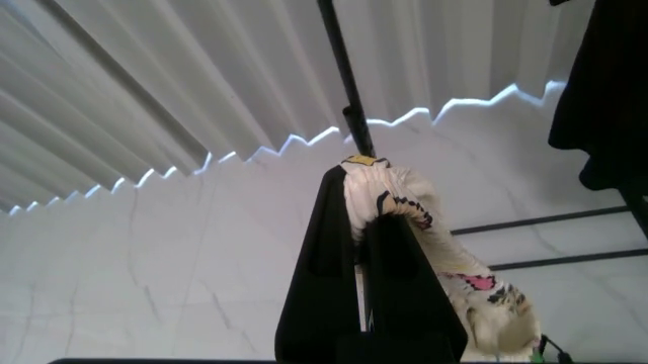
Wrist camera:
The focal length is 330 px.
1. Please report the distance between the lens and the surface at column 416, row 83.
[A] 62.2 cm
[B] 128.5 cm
[B] 128.5 cm
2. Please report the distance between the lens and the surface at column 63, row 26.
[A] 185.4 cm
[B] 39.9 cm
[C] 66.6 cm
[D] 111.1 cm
[D] 111.1 cm
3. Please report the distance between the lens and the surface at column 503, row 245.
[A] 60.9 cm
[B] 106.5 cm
[B] 106.5 cm
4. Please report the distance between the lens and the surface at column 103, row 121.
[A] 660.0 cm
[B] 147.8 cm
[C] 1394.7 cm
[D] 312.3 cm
[B] 147.8 cm
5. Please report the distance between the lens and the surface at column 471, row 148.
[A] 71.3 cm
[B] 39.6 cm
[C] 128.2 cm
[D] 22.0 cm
[C] 128.2 cm
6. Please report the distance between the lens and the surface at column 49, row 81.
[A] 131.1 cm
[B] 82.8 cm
[A] 131.1 cm
